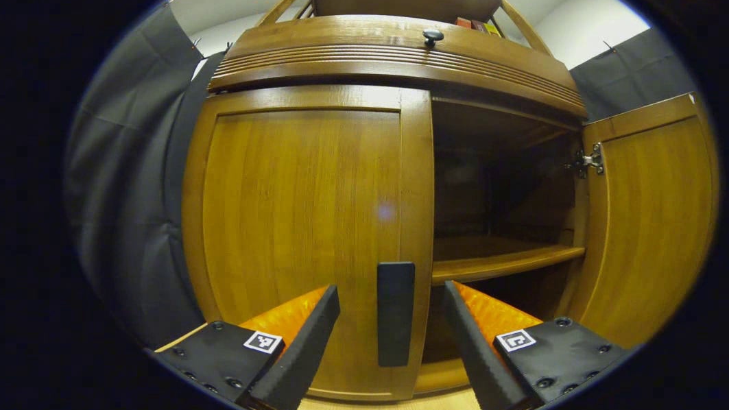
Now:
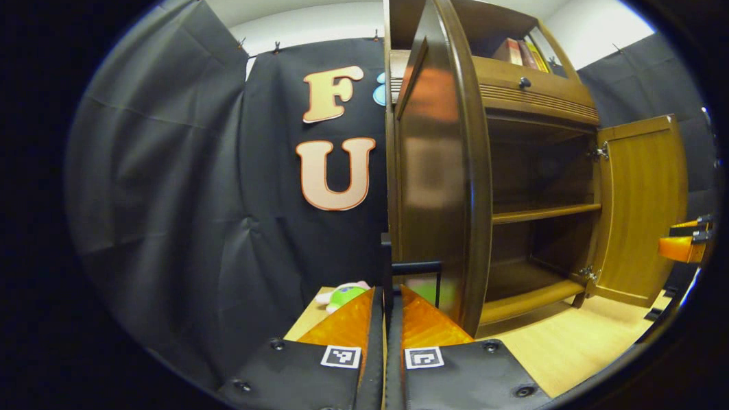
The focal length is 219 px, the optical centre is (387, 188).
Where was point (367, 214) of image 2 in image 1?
hidden
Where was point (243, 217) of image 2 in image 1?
[164, 222]
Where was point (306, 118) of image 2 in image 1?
hidden
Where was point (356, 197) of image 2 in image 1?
hidden
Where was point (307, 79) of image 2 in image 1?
hidden
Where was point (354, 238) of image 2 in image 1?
hidden
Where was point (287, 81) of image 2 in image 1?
hidden
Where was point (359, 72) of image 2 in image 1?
hidden
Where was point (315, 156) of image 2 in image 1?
hidden
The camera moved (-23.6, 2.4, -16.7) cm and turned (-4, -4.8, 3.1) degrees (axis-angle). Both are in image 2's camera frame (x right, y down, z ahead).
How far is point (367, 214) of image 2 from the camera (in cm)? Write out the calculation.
Same point in image 1: hidden, so can't triangulate
Depth by eye ≈ 88.0 cm
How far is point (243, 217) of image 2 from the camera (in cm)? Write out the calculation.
Same point in image 1: (164, 222)
Lens distortion: too large to triangulate
Depth by eye ≈ 76.3 cm
